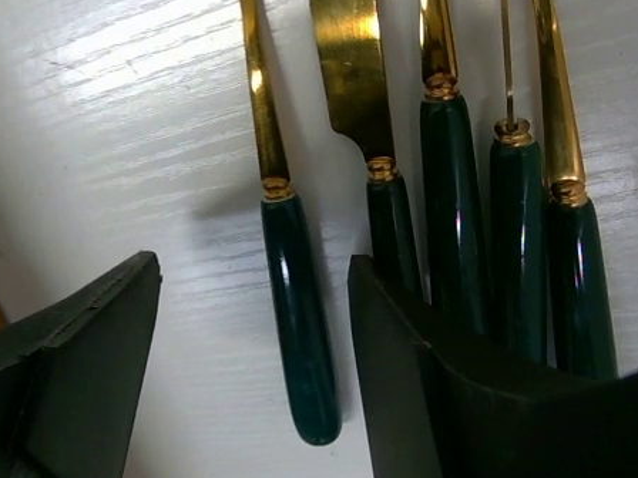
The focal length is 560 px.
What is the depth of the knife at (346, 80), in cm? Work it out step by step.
Actual size ≈ 1.4 cm
Opposite edges: (325, 84), (384, 75)
Apparent size = √((384 - 325)² + (84 - 75)²) = 60 px
Depth = focal length · actual size / apparent size = 560 · 1.4 / 60 = 13.1 cm
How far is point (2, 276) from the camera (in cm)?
18.8
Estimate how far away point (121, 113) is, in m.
0.153
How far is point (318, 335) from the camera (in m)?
0.158
